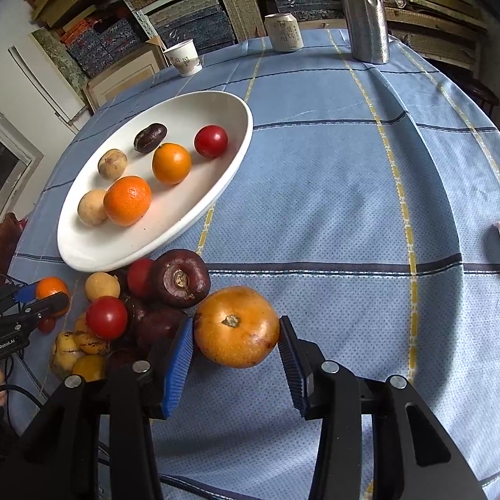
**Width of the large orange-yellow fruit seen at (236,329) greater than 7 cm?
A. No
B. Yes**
A.

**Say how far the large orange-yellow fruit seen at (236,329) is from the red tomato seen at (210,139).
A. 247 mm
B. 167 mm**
B.

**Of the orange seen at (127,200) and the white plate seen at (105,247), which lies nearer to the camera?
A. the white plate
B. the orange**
B.

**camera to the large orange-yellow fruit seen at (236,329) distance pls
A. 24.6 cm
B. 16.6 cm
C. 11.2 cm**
C.

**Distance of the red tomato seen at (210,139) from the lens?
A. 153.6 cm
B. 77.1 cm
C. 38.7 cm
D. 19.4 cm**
D.

